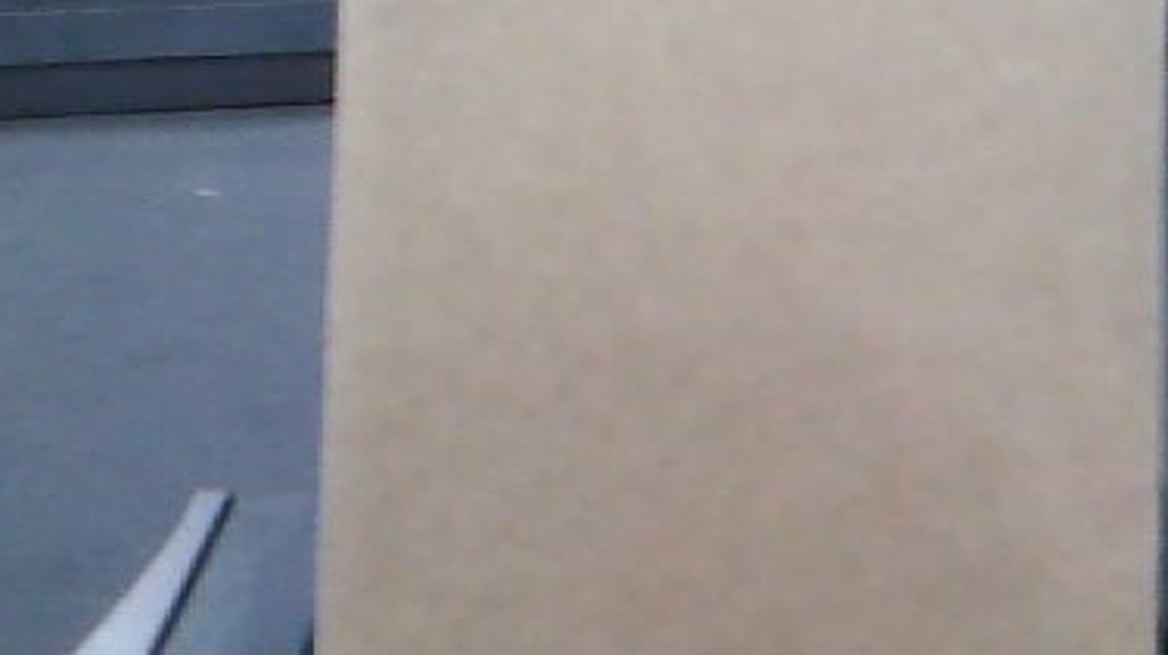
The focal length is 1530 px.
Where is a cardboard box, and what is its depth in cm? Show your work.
Pixel: (734, 606)
Edge pixels: (336, 211), (1156, 228)
Apparent span = √((1156 − 336)² + (228 − 211)²) = 820 px
Actual span ≈ 4.7 cm
Distance = focal length × actual span ÷ apparent span = 1530 × 4.7 ÷ 820 = 8.8 cm
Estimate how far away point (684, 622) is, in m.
0.09
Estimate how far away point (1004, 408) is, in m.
0.09
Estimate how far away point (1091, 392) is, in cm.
8.7
